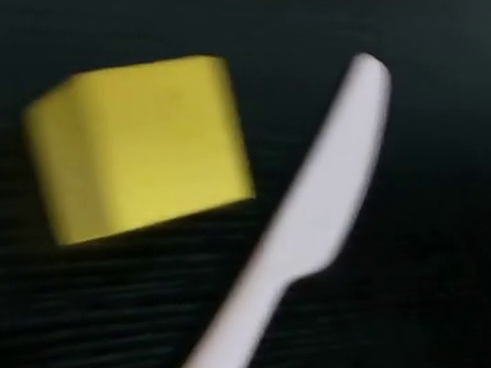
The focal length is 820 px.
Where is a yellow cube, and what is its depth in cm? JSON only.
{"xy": [138, 144], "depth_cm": 20.5}
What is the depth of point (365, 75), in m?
0.30
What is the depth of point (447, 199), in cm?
32.1
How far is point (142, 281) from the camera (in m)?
0.24
